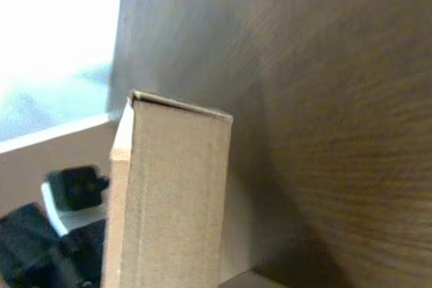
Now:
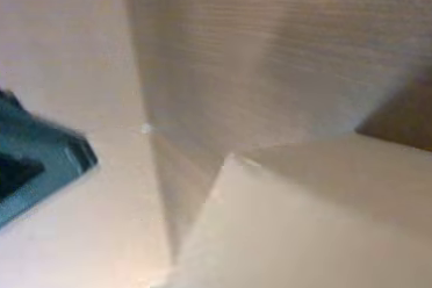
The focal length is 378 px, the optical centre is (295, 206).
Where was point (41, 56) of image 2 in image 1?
hidden
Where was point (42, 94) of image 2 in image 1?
hidden
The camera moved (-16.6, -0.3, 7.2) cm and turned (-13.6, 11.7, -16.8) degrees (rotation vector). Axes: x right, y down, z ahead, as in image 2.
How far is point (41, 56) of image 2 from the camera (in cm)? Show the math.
In image 1: hidden, so can't triangulate
Depth by eye ≈ 67.2 cm
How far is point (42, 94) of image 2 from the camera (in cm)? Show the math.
In image 1: hidden, so can't triangulate
Depth by eye ≈ 69.3 cm
